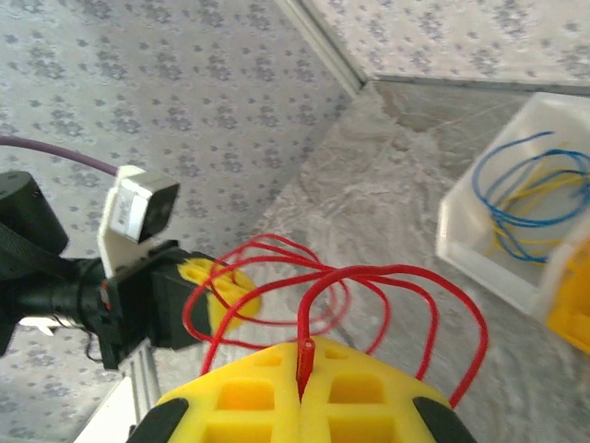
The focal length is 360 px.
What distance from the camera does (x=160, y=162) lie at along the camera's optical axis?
0.66 metres

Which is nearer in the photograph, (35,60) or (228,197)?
(35,60)

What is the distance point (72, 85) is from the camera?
0.55 metres

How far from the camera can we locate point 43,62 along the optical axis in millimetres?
529

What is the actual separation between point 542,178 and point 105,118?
62.5cm

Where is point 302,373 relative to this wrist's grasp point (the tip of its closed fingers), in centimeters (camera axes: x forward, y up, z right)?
(-2.1, 0.5, 0.0)

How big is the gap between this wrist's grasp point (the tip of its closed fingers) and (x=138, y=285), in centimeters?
18.6

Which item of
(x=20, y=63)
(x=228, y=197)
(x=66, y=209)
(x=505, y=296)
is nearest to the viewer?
(x=505, y=296)

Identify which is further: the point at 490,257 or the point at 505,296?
the point at 490,257

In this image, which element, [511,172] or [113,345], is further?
[511,172]

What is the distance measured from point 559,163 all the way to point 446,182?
0.13 m

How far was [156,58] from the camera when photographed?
59.3 cm

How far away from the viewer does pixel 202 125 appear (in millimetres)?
665

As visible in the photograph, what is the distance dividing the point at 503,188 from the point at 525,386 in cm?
18.6

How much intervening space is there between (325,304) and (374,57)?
1.509ft

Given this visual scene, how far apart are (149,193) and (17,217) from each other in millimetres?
92

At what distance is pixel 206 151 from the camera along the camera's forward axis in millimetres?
688

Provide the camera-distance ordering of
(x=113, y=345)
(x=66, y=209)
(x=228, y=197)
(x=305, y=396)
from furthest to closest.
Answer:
(x=228, y=197), (x=66, y=209), (x=113, y=345), (x=305, y=396)

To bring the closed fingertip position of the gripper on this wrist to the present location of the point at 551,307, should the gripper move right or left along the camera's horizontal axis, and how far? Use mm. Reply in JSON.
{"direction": "right", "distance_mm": 198}

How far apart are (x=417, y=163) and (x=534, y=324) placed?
0.870ft

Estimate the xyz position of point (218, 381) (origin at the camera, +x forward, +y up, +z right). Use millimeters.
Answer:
(70, -31, -15)

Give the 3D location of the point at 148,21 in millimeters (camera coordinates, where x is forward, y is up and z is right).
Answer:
(570, 320, -236)

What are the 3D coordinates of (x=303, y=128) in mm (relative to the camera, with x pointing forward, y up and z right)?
(763, 197, 16)

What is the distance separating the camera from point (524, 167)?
0.36 m

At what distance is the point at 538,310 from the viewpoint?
0.948ft

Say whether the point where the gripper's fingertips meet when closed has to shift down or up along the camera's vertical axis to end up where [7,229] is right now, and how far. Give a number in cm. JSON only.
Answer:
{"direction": "up", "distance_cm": 3.1}

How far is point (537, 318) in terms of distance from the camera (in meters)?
0.29
